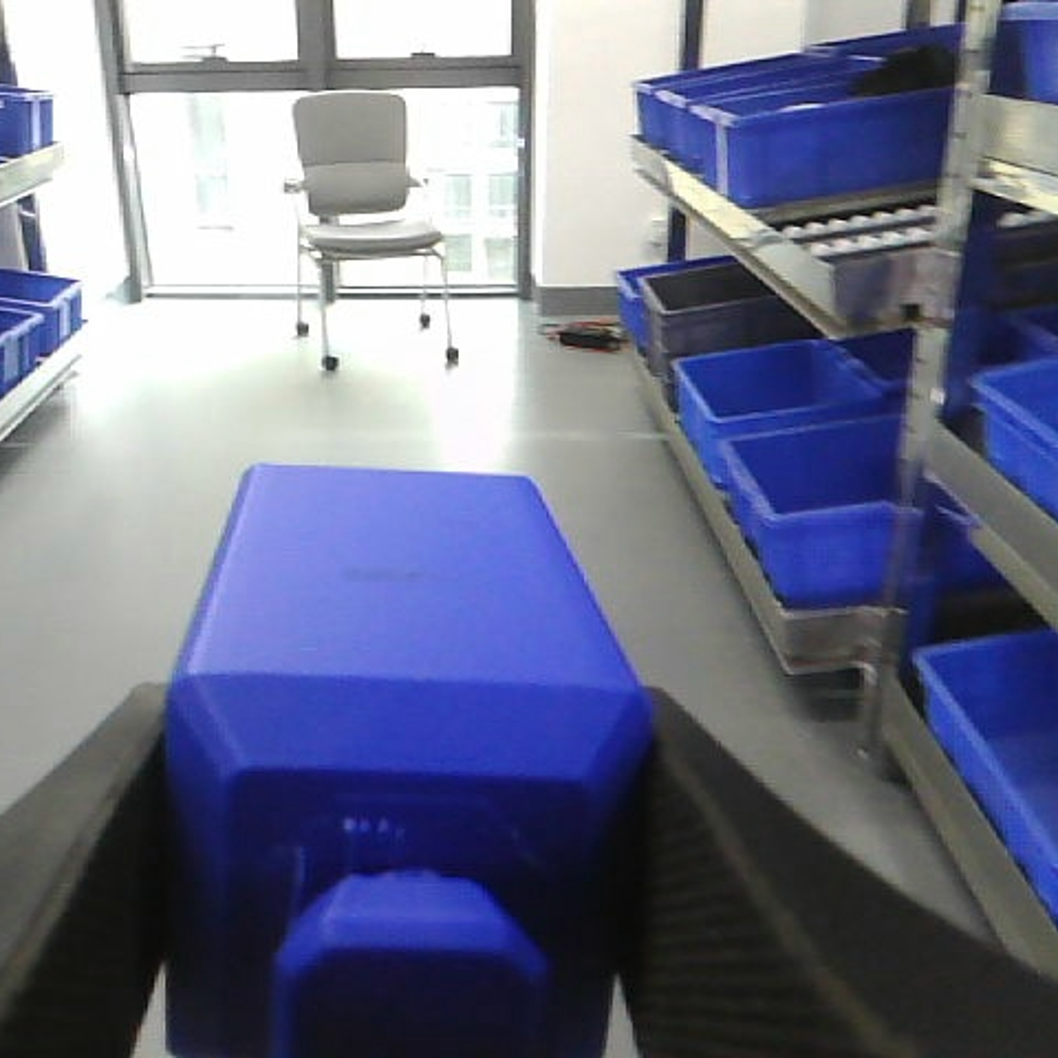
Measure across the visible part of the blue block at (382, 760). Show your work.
Real span ~ 4.5 cm
Endpoints: (166, 760), (649, 760)
Apparent span = 649 - 166 = 483 px
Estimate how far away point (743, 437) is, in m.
1.998
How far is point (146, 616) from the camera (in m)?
2.216
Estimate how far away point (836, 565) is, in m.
1.711
